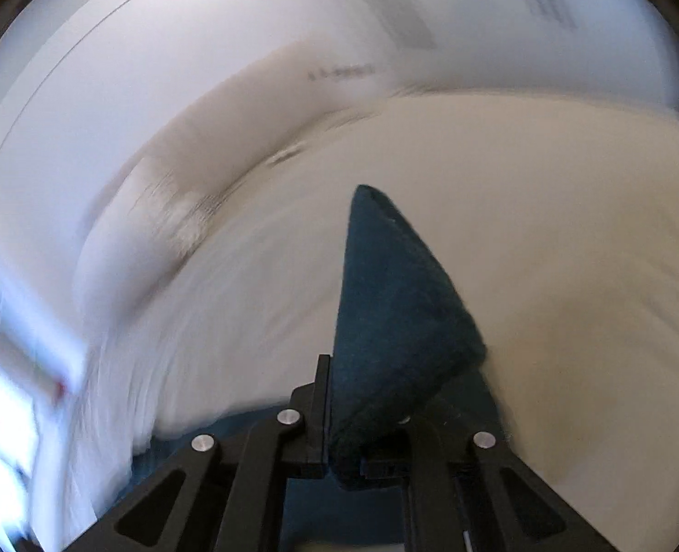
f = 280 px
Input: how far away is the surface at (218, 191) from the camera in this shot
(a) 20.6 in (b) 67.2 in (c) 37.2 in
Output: b
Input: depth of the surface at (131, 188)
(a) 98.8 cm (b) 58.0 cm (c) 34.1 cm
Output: a
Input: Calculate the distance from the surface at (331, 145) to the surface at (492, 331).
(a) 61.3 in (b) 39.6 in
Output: b
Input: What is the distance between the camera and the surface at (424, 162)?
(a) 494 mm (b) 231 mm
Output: a
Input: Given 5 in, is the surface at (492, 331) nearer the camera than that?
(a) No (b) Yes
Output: a
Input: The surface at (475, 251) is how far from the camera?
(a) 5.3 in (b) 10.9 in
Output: b
